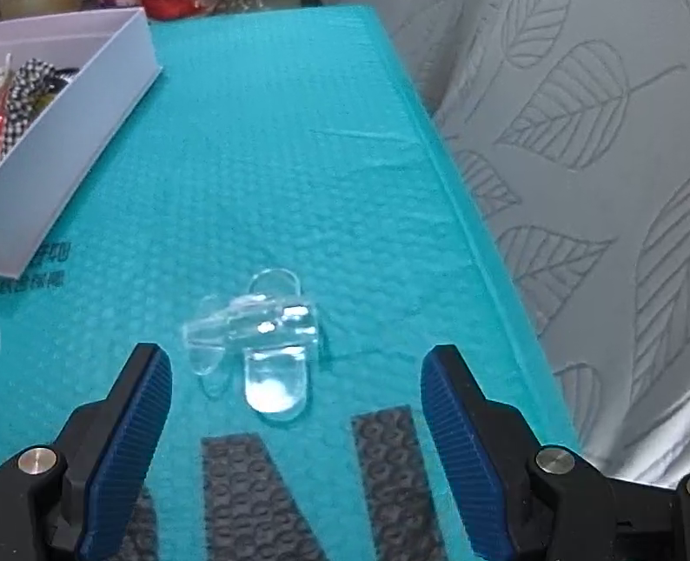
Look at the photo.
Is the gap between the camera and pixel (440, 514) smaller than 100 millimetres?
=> no
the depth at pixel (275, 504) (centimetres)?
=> I'd say 19.0 centimetres.
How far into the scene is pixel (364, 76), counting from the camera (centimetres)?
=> Around 35.5 centimetres.
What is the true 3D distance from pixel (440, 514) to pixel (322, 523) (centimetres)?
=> 4.3 centimetres
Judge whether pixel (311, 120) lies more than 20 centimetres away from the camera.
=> yes
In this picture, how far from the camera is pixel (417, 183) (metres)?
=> 0.287 metres from the camera.
